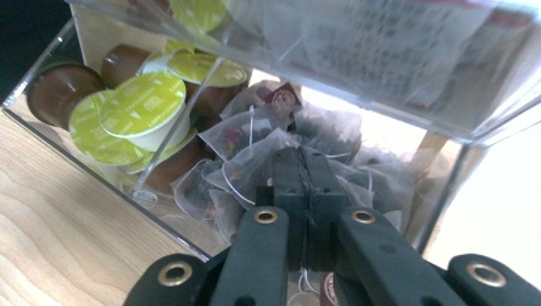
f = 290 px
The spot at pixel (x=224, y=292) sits 1.9 inches from the camera.
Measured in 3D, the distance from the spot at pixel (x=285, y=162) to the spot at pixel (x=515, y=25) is 2.9 inches.
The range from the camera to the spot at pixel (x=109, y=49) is 8.8 inches.
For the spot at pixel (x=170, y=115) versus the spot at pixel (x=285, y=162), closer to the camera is the spot at pixel (x=285, y=162).
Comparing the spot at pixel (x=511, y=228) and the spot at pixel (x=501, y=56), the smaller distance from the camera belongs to the spot at pixel (x=501, y=56).
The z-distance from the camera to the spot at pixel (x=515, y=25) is 2.5 inches.
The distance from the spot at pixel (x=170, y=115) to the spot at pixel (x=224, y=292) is 5.1 inches.
